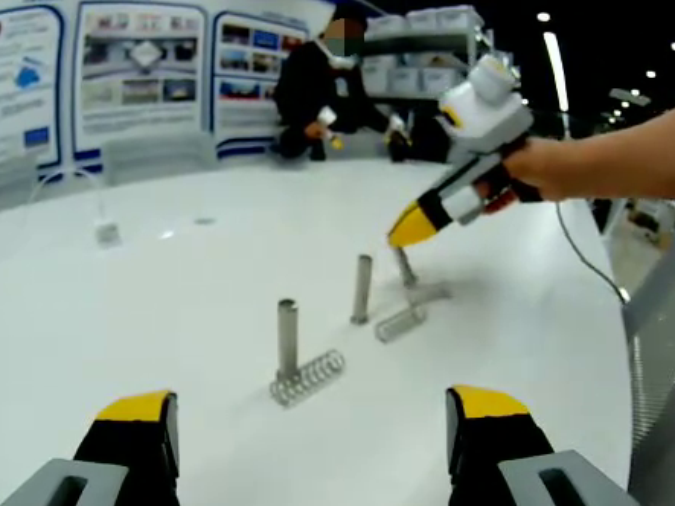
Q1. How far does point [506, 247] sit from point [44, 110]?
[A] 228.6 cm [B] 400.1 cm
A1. A

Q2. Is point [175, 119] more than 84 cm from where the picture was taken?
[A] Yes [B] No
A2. A

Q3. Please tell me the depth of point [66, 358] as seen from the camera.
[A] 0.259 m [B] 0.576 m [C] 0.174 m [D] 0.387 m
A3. C

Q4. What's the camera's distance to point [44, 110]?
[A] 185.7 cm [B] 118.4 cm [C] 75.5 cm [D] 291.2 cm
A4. B

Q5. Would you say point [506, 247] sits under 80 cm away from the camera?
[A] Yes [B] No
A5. A

